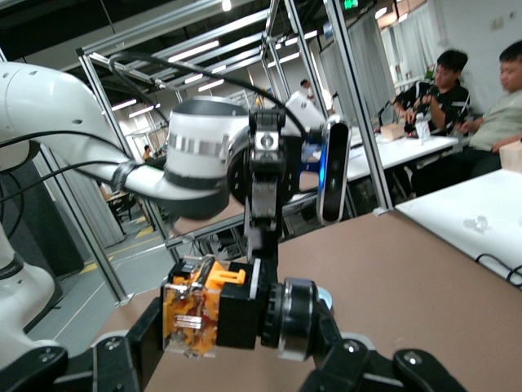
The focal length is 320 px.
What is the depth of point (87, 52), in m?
1.84
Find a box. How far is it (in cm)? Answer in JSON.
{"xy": [510, 151], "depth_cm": 119.0}
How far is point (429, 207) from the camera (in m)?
1.15
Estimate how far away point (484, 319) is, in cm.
62.6
